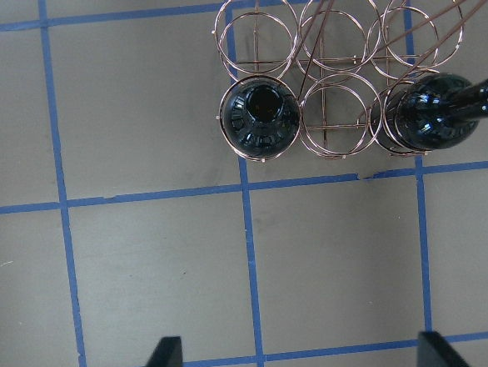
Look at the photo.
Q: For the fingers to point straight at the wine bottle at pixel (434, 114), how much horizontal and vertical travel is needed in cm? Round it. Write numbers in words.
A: right by fourteen centimetres; up by twelve centimetres
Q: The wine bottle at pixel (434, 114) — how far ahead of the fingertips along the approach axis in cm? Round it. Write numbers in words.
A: twenty centimetres
